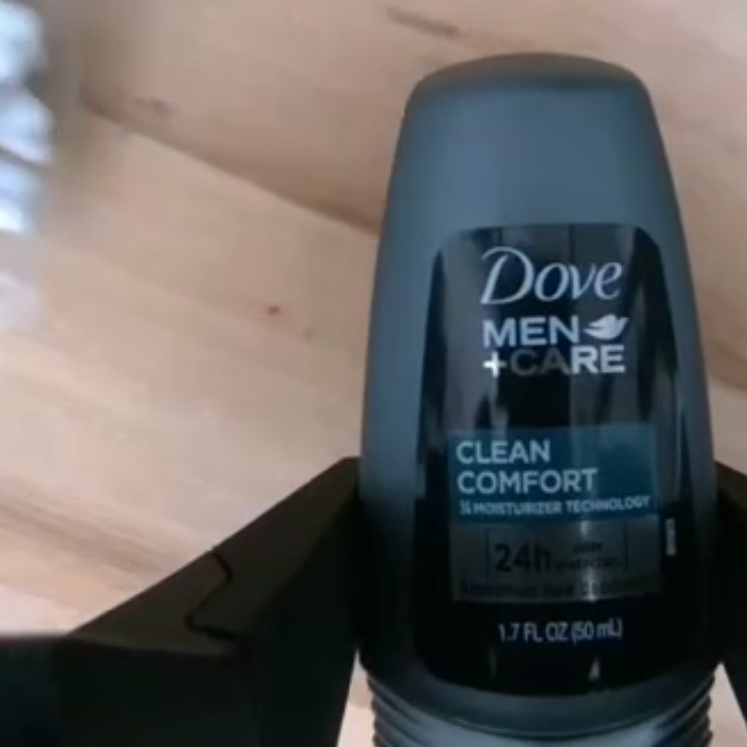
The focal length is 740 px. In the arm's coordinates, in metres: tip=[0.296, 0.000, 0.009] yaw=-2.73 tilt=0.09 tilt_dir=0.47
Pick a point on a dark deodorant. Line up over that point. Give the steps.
Dark deodorant: pixel (542, 387)
Where the gripper would land: (533, 499)
Offset right in the image ~ 0.000 m
Offset up in the image ~ 0.026 m
Image right, in the arm's axes = (cos(yaw), sin(yaw)) = (cos(-2.73), sin(-2.73)) = (-0.916, -0.400)
Image up, in the arm's axes = (-sin(yaw), cos(yaw)) = (0.400, -0.916)
Move = offset right * image right + offset up * image up = 0.000 * (-0.916, -0.400) + 0.026 * (0.400, -0.916) = (0.010, -0.024) m
Target = tip + move = (0.296, 0.000) + (0.010, -0.024) = (0.306, -0.024) m
Length of the move = sqrt(0.010**2 + (-0.024)**2) = 0.026 m
Already lined up (within 0.02 m)? 0.026 >= 0.02, so no
